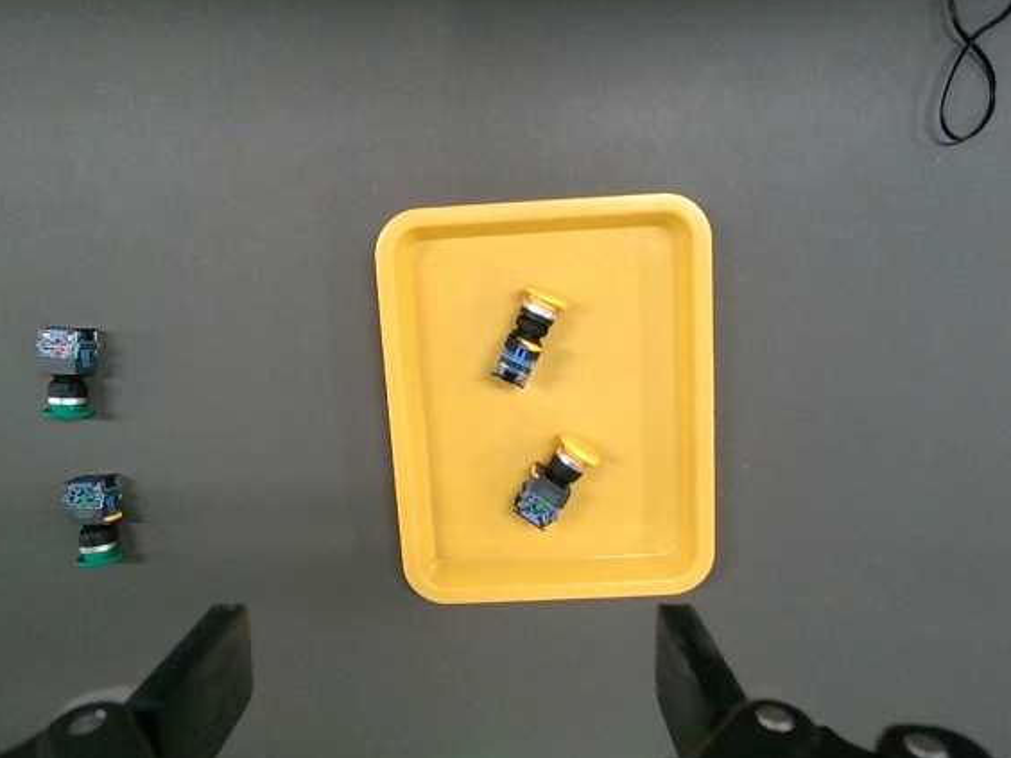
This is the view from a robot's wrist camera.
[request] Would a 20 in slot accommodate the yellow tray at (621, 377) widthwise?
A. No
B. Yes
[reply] B
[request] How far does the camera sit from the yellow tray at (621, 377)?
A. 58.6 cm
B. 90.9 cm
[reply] A
